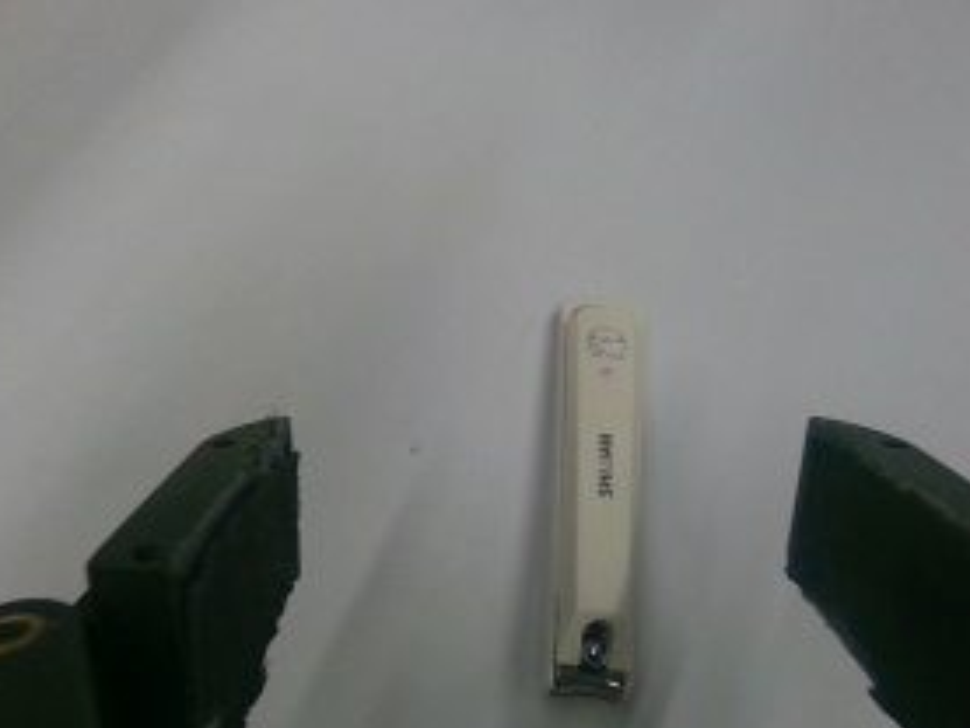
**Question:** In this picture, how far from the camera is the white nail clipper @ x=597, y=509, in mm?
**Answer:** 124 millimeters

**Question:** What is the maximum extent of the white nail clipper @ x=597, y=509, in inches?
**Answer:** 2.7 inches

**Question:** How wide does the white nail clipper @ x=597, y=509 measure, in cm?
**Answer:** 1.3 centimeters

